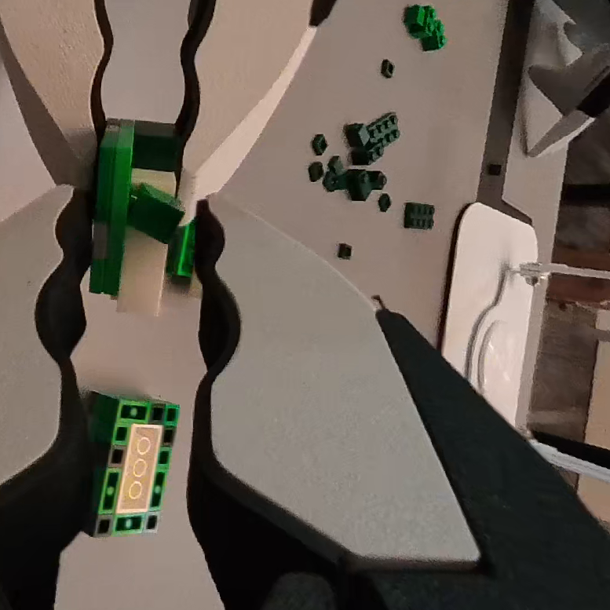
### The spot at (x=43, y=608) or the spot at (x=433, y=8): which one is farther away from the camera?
the spot at (x=433, y=8)

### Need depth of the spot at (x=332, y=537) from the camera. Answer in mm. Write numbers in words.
sixty-nine millimetres

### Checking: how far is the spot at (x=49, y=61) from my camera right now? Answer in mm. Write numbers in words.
one hundred twenty-two millimetres

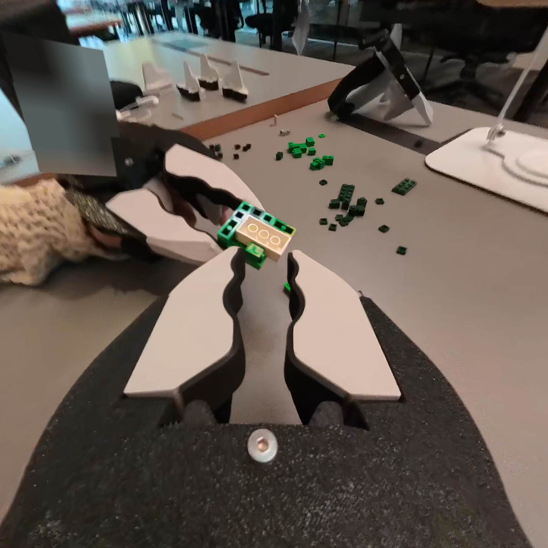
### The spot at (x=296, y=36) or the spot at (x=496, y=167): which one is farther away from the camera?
the spot at (x=296, y=36)

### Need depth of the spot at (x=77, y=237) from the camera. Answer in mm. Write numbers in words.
two hundred twenty-two millimetres

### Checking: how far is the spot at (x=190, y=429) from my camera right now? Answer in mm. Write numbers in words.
fifty-one millimetres

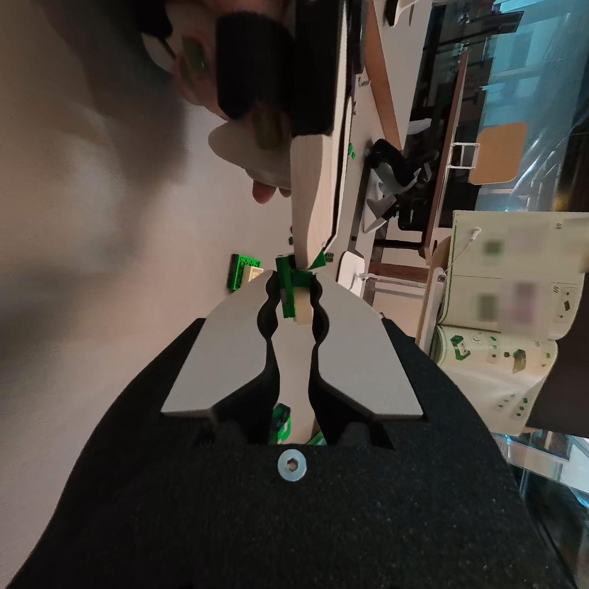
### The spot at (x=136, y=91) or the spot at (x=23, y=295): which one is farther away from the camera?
the spot at (x=136, y=91)

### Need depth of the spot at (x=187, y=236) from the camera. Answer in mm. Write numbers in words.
one hundred eighty millimetres

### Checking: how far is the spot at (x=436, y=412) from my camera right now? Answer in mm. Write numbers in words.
sixty-three millimetres

